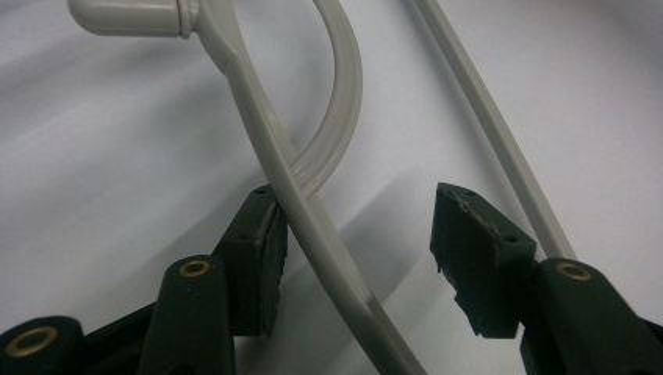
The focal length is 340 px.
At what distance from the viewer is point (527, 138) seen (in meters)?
0.160

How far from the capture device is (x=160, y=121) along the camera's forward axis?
12.8 centimetres

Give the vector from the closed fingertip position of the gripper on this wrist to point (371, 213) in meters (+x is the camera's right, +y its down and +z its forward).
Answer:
(0.005, 0.004, 0.020)

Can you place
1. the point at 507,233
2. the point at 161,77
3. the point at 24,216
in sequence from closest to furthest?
the point at 507,233 → the point at 24,216 → the point at 161,77

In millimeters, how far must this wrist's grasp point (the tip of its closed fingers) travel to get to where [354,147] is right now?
36

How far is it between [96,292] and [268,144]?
0.074m

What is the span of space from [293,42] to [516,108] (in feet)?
0.369

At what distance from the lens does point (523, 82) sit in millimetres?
173

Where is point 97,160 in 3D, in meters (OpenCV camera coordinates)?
(-0.082, -0.009, 0.118)

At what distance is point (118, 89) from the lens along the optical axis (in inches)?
5.08

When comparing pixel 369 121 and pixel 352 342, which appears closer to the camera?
pixel 352 342

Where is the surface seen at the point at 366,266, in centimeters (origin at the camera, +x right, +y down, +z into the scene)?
(1.4, 2.9, 12.5)

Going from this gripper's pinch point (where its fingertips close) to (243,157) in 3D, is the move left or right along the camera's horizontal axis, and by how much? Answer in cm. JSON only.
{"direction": "left", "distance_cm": 4.4}

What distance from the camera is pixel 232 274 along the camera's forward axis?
6.6cm

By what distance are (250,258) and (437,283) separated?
0.085 m

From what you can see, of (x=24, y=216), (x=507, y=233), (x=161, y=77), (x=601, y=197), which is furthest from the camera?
(x=601, y=197)

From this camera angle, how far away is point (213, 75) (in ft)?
0.457

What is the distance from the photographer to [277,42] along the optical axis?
0.152 m

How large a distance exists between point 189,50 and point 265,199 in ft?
0.303

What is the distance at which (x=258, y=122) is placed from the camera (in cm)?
8.8

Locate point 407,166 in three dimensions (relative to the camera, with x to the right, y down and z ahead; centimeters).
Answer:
(3.3, -0.9, 14.3)

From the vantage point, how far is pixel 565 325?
0.056m

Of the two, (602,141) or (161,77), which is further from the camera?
(602,141)

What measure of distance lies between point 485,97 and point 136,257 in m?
0.157

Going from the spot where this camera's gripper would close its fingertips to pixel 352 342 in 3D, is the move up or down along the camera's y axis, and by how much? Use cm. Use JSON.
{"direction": "down", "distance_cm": 4.6}

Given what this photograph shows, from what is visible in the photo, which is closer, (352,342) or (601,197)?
(352,342)

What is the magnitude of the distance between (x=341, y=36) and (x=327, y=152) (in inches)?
2.08
